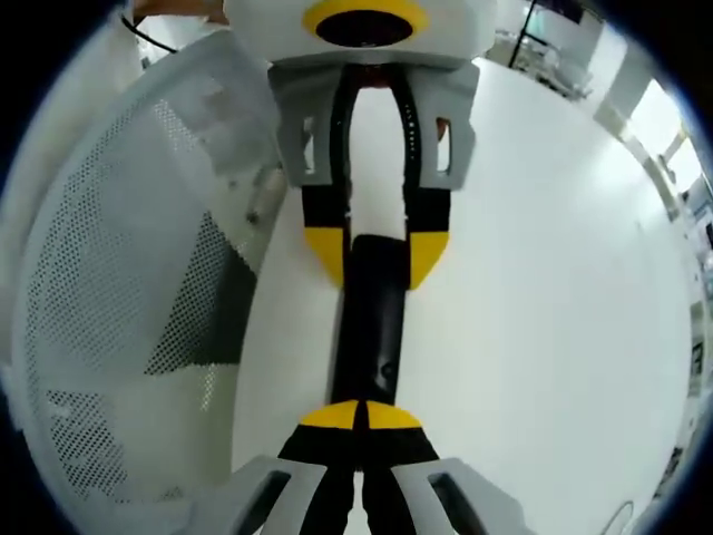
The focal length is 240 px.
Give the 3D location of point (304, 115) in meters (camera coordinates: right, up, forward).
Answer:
(-0.026, 0.082, 0.092)

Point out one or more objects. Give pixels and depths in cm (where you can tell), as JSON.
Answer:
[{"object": "mesh chair", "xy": [123, 279]}, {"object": "remote", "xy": [368, 323], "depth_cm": 14.5}]

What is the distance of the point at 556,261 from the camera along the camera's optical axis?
162 mm

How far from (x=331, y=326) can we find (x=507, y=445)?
16.7 cm

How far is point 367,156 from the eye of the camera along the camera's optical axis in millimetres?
195

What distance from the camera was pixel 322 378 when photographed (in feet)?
0.469

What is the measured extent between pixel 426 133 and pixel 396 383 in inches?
5.55

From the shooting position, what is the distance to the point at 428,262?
0.139 meters

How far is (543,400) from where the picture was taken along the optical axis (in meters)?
0.129

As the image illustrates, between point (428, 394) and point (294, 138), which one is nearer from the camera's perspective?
point (294, 138)

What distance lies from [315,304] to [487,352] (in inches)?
4.95

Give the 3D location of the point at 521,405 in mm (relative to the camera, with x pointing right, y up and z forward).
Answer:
(126, -93, 130)

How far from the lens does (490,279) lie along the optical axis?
0.523 ft

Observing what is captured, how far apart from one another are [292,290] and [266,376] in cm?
6.2

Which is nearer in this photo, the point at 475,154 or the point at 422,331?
the point at 422,331

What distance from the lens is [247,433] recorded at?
130 mm

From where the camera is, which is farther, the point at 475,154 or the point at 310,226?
the point at 475,154

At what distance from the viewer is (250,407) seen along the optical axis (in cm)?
13.6
